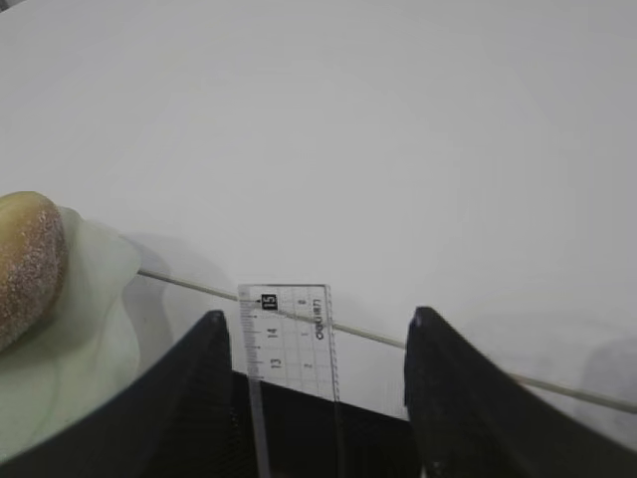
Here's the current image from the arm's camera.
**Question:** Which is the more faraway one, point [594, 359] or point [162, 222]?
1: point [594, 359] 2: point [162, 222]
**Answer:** 2: point [162, 222]

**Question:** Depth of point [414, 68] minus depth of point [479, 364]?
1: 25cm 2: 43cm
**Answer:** 2: 43cm

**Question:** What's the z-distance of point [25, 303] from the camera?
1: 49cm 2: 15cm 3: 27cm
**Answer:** 3: 27cm

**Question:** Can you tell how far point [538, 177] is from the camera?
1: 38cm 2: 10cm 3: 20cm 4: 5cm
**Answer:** 1: 38cm

